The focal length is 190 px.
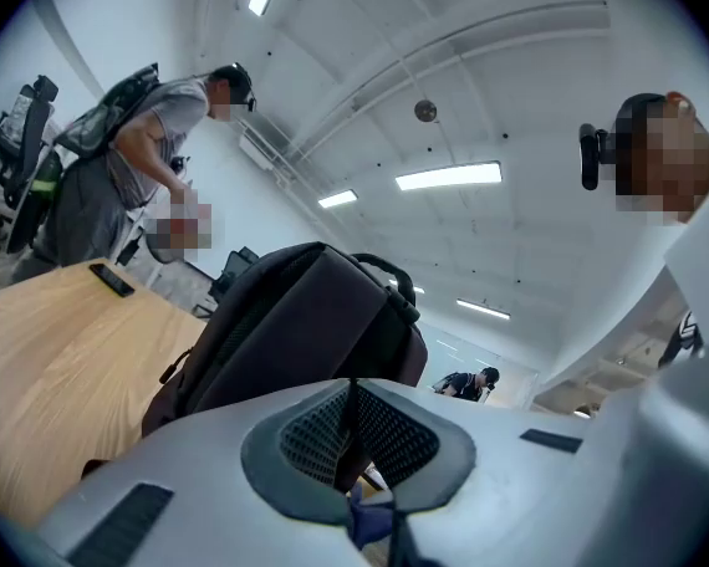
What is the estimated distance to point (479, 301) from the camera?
16.093ft

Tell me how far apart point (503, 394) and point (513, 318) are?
6.786ft

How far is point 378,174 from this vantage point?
3382 millimetres

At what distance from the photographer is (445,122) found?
71.22 inches

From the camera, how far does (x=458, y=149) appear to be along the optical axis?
6.745 ft

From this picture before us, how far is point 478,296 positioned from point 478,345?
1.363m

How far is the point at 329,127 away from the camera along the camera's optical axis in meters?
2.714

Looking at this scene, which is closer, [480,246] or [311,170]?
[480,246]

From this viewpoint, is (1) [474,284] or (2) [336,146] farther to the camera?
(1) [474,284]

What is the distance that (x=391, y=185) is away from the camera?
11.385 feet

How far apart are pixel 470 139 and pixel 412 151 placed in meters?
0.918

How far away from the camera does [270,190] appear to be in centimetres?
414.6

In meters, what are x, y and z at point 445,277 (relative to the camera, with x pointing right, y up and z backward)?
(2.630, 0.169, -5.126)

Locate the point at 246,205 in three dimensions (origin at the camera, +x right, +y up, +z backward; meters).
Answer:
(-2.521, 1.843, -3.915)

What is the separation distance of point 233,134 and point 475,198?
523.7 centimetres

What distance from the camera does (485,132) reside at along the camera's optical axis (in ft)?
5.300

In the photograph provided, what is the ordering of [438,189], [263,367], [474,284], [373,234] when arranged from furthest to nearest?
[373,234] > [474,284] > [438,189] > [263,367]

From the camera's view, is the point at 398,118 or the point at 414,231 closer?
the point at 398,118

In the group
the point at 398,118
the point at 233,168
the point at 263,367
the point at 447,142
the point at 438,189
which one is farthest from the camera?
the point at 233,168

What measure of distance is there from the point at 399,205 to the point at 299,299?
423.0cm

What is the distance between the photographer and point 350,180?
402.1 centimetres

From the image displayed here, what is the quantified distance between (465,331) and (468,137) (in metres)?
4.607

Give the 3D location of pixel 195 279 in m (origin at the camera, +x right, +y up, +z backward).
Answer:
(-3.228, 0.106, -3.177)
